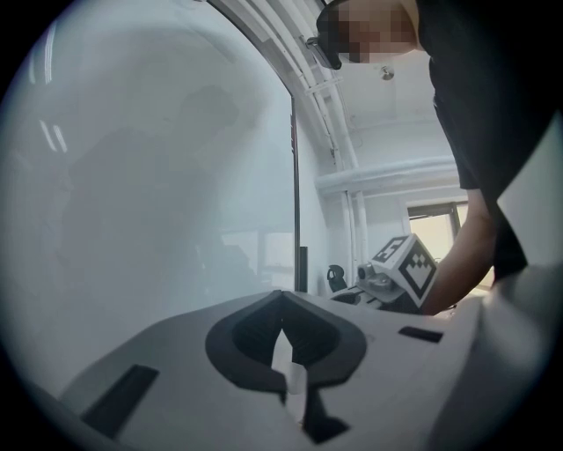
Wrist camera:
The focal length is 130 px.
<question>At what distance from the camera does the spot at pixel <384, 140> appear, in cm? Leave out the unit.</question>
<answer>145.4</answer>
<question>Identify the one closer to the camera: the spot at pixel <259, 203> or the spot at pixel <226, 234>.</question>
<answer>spot at pixel <226, 234></answer>
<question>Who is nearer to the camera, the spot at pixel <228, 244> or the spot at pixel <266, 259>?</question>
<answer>spot at pixel <228, 244></answer>
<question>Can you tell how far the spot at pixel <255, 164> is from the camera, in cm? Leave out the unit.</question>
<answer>19.5</answer>
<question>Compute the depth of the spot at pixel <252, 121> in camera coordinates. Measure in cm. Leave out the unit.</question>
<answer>19.8</answer>
